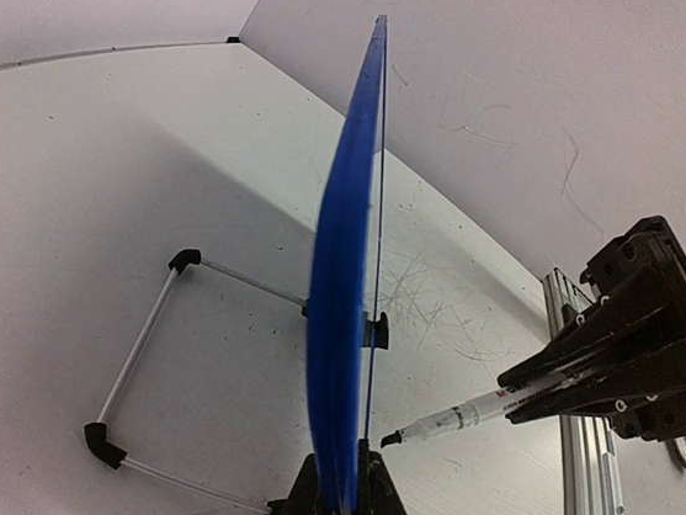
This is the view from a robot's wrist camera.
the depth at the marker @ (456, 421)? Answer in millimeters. 134 millimeters.
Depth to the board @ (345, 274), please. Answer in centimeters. 5.2 centimeters.
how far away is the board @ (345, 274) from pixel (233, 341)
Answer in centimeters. 23.4 centimeters.
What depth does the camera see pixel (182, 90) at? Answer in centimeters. 45.7 centimeters.
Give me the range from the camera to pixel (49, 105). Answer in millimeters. 309 millimeters.
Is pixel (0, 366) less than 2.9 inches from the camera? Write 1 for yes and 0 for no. 0
